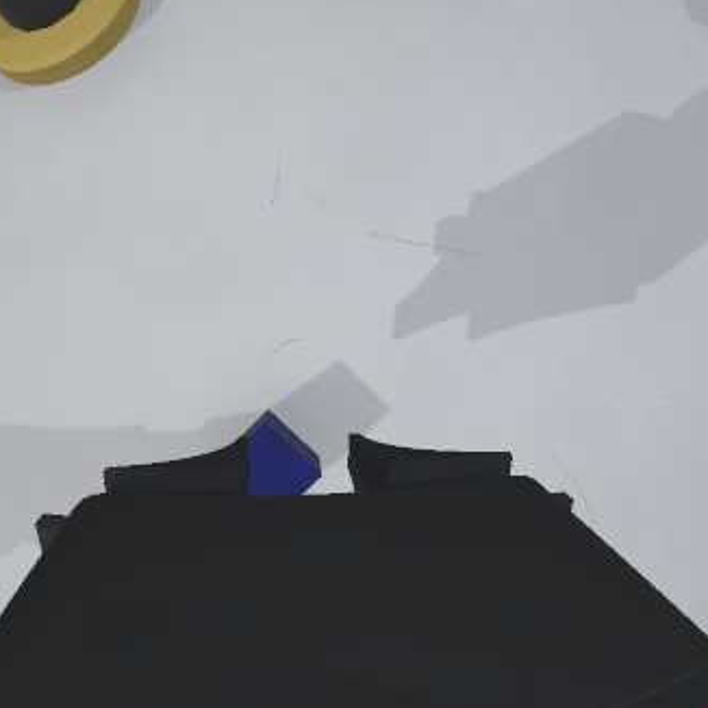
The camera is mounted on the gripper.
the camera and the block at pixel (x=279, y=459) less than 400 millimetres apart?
Yes.

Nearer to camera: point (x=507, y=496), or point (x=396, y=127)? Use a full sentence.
In the depth comparison of point (x=507, y=496) and point (x=396, y=127), the closer one is point (x=507, y=496).

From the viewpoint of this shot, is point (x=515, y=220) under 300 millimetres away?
Yes.

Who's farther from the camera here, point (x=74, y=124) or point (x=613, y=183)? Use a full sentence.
Given point (x=74, y=124) and point (x=613, y=183), the farther one from the lens is point (x=613, y=183).

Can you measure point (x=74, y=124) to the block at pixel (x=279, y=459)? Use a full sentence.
A straight line from point (x=74, y=124) to the block at pixel (x=279, y=459) would be 175 millimetres long.

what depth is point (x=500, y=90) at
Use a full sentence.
Along the camera's viewing axis, point (x=500, y=90) is 209 millimetres out.

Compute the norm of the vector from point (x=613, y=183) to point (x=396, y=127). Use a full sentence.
The 3D distance between point (x=613, y=183) and point (x=396, y=127) comes to 114 millimetres.

